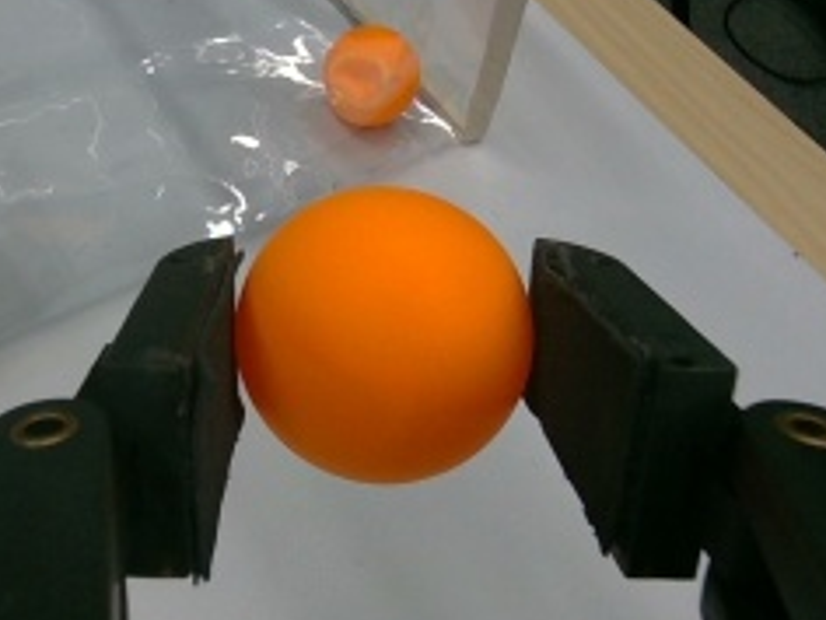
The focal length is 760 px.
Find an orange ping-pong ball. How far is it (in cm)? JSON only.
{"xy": [369, 68], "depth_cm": 29.5}
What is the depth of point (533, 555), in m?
0.239
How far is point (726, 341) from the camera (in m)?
0.293
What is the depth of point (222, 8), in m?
0.351
